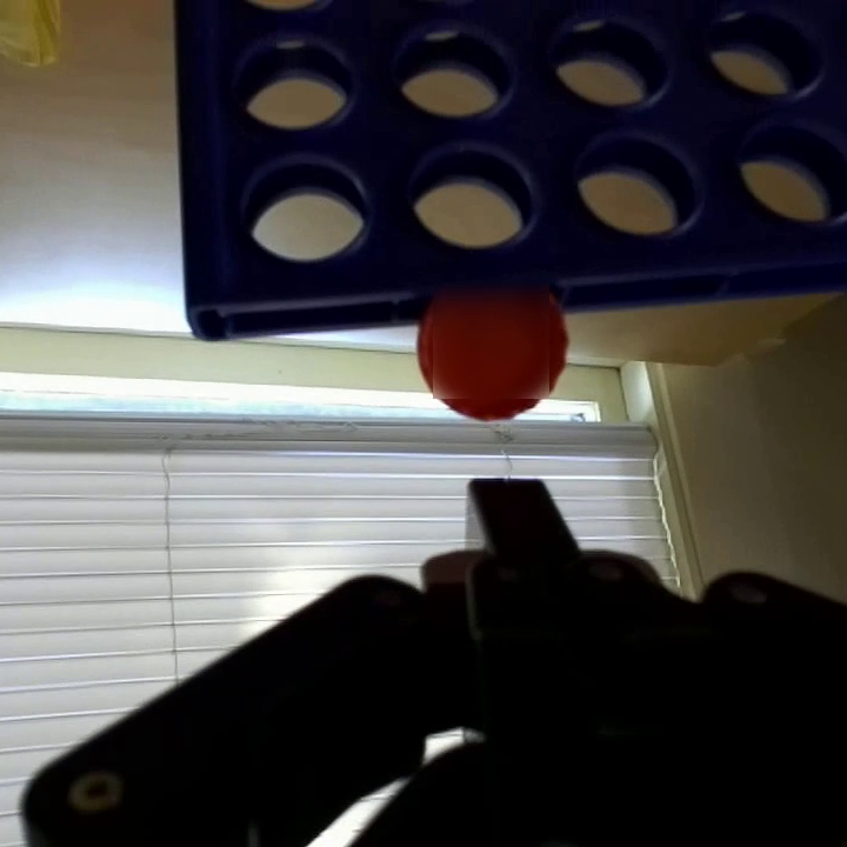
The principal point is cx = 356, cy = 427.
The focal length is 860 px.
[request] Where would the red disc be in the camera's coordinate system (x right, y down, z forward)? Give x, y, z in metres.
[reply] (0.027, -0.019, 0.171)
